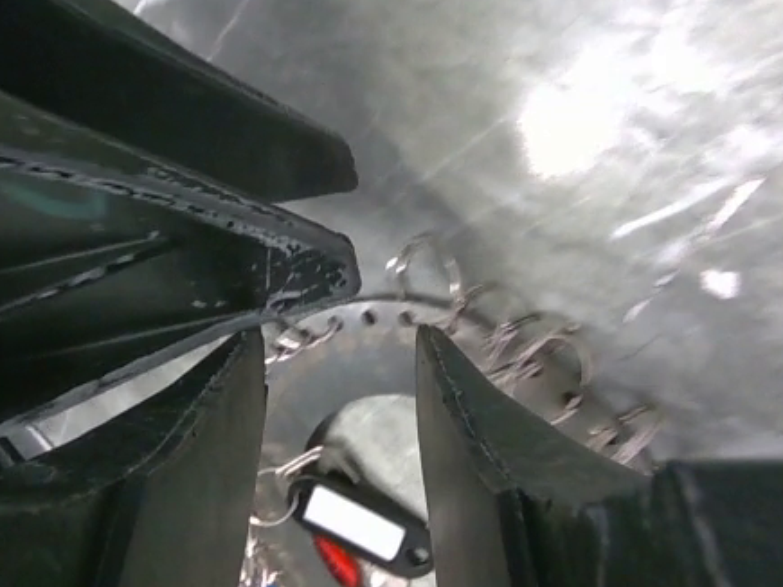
(1) What's the distance from the claw tips to the dark white-labelled key located at 359,519? Roughly is fine. Write numbers in words.
Solution: Eighty-seven millimetres.
